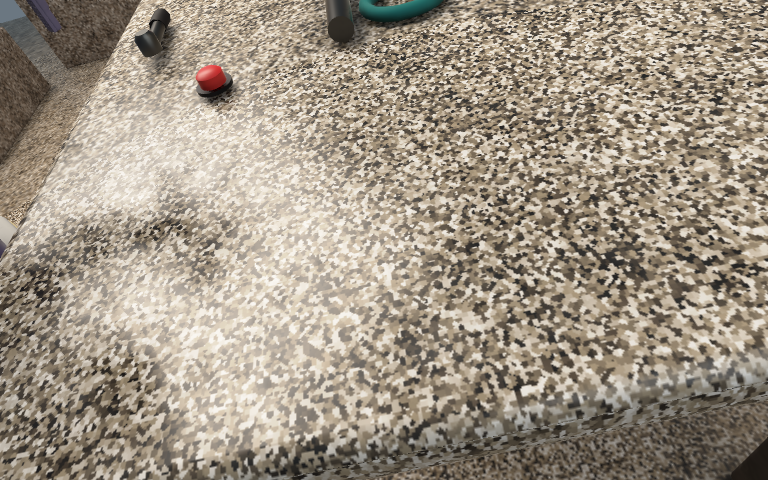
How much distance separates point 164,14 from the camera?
0.735 m

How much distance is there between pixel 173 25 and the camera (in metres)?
0.758

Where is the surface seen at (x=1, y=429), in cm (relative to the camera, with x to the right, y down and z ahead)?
(-25.9, 12.8, 33.3)

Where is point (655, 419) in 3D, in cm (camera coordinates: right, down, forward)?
(15.2, 10.0, 27.5)

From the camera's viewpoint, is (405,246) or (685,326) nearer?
(685,326)

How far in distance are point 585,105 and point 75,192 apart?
0.503 meters

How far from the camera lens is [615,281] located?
30.7 centimetres

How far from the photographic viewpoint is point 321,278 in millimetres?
360

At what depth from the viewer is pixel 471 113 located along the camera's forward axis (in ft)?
1.478

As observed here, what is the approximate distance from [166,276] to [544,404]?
0.980ft

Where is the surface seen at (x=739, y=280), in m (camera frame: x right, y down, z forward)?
(0.209, 0.024, 0.290)

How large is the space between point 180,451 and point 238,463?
0.129 feet

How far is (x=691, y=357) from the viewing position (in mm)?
267

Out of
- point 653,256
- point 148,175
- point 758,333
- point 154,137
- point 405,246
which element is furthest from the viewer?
point 154,137

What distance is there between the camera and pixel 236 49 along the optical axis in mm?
651

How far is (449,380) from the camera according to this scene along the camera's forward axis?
0.288 metres

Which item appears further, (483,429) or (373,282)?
(373,282)

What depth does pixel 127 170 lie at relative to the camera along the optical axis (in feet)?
1.684

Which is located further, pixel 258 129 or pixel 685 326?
pixel 258 129

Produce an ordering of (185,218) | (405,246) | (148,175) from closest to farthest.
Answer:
(405,246) → (185,218) → (148,175)

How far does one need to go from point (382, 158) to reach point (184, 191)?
0.193 meters

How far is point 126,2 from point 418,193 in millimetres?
2897

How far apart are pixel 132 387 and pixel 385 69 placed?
390 millimetres
